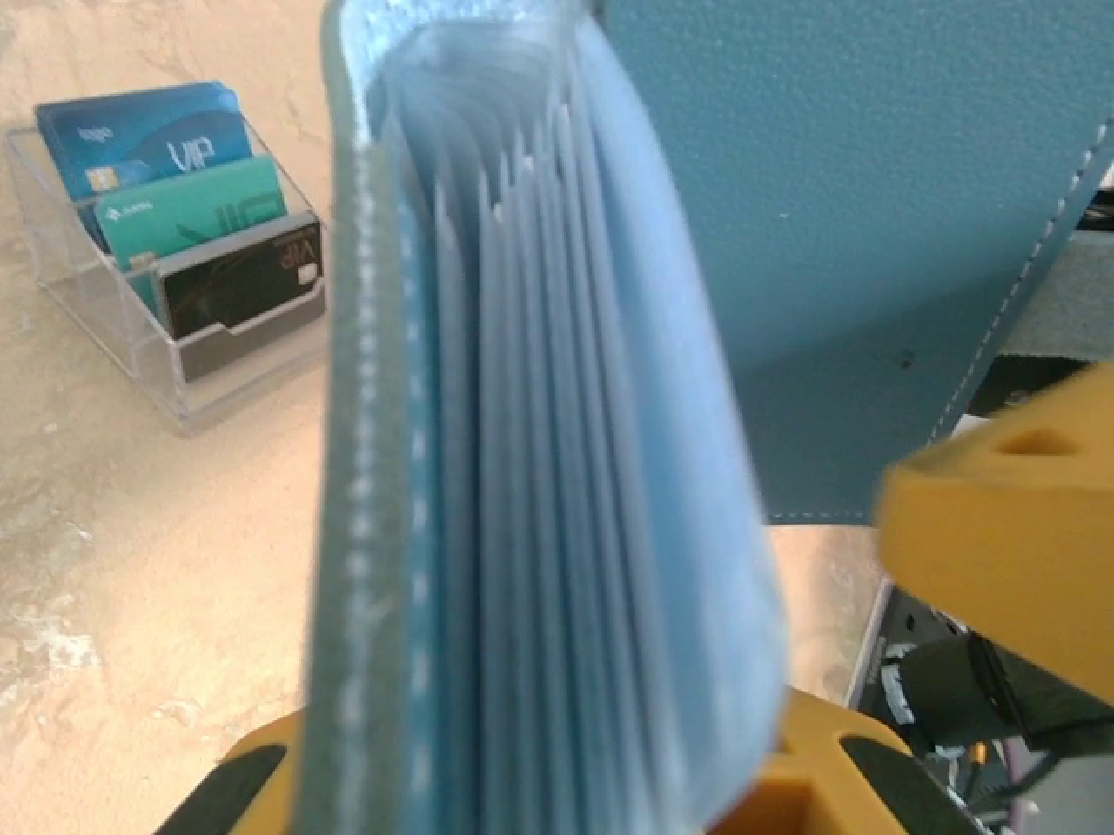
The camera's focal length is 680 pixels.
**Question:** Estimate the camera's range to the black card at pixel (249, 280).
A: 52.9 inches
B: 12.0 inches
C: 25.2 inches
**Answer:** B

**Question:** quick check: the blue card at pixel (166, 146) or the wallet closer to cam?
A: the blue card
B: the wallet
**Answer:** B

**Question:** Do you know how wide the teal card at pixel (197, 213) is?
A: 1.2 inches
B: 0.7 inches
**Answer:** A

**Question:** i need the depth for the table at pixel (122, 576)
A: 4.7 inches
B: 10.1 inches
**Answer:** B

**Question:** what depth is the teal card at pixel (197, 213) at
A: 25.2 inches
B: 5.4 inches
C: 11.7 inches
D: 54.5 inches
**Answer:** C

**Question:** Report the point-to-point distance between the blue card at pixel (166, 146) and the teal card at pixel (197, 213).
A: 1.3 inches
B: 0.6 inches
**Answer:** A

